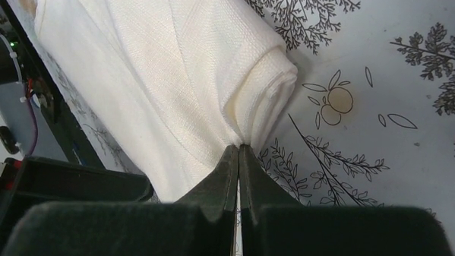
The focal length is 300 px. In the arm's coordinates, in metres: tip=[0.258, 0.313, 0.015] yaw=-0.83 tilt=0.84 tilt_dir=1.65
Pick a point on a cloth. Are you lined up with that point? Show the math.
Cloth: pixel (186, 76)
Spot straight below the gripper: (248, 147)
Offset right in the image ≈ -0.027 m
Offset up in the image ≈ 0.036 m
Image right, in the arm's axes = (cos(yaw), sin(yaw)) = (cos(-0.83), sin(-0.83)) = (0.675, -0.738)
Image up, in the arm's axes = (-sin(yaw), cos(yaw)) = (0.738, 0.675)
Move = offset right × image right + offset up × image up = -0.027 × (0.675, -0.738) + 0.036 × (0.738, 0.675) = (0.008, 0.044) m
New position = tip + move = (0.258, 0.313) + (0.008, 0.044) = (0.266, 0.357) m
Length of the move = √(0.008² + 0.044²) = 0.045 m
Lined up (within 0.02 m)? 0.045 ≥ 0.02, so no
